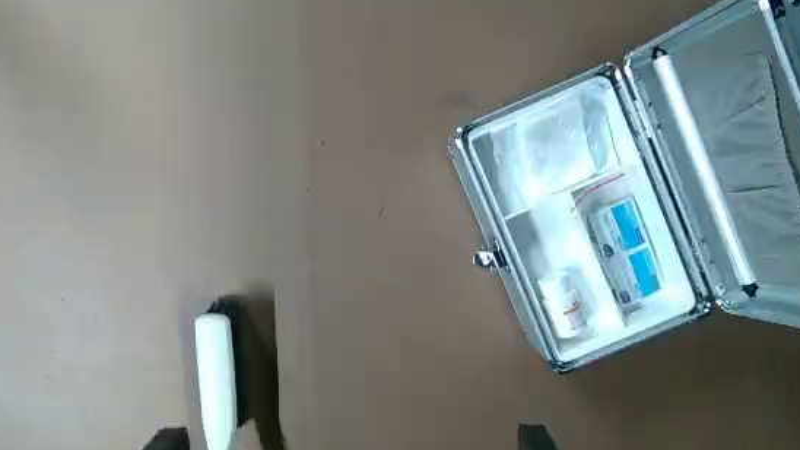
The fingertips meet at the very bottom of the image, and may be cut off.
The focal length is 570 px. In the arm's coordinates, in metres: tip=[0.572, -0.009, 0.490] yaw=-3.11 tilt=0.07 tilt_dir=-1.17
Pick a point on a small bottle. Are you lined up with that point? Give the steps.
Small bottle: at (565, 307)
Spot straight below the gripper: (394, 258)
Offset right in the image ≈ 0.162 m
Offset up in the image ≈ -0.036 m
Image right, in the arm's axes = (cos(yaw), sin(yaw)) = (cos(-3.11), sin(-3.11)) = (-1.000, -0.032)
Image up, in the arm's axes = (-sin(yaw), cos(yaw)) = (0.032, -1.000)
Move = offset right × image right + offset up × image up = 0.162 × (-1.000, -0.032) + (-0.036) × (0.032, -1.000) = (-0.163, 0.031) m
New position = tip + move = (0.572, -0.009) + (-0.163, 0.031) = (0.409, 0.022) m
Distance to move = √((-0.163)² + 0.031²) = 0.166 m
Lined up (within 0.02 m)? 0.166 ≥ 0.02, so no
